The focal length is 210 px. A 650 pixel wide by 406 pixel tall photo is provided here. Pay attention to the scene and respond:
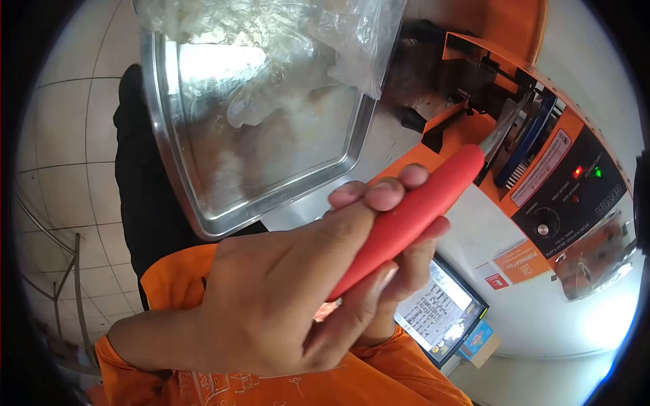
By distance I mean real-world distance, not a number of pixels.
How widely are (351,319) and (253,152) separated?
0.168 metres

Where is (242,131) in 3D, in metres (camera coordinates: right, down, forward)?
(-0.080, -0.064, 0.165)

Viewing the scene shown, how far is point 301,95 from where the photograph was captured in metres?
0.177

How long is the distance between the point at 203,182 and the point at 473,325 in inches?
55.92

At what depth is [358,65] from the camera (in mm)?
156

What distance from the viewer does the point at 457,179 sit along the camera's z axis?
10.4cm

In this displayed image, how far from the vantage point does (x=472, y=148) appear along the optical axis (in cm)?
10.9

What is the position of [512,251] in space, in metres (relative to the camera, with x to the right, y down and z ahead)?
(0.772, 0.203, 0.629)

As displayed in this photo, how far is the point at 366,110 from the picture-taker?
0.259 m

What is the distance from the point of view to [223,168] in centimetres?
17.4

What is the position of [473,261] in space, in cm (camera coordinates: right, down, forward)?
(79.1, 32.0, 93.7)

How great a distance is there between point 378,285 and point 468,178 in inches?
3.19

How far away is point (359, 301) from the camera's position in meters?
0.090

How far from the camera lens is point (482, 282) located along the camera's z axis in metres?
0.902

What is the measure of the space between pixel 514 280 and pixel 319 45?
1160mm

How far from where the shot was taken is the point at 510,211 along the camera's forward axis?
0.237 meters
